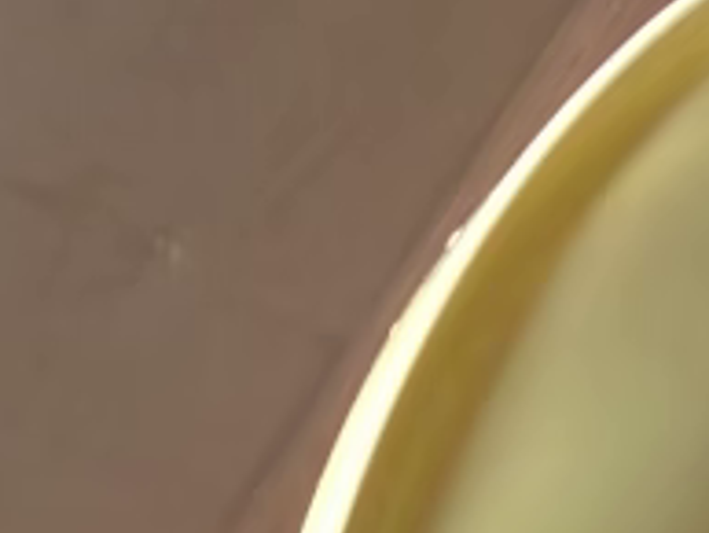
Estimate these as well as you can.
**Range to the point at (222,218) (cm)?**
64.1 cm

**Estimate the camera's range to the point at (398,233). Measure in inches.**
26.8 in

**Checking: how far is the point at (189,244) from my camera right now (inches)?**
25.2 in

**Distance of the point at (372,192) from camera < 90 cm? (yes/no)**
Yes

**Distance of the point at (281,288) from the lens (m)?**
0.671 m

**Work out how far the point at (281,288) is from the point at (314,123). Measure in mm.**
95 mm

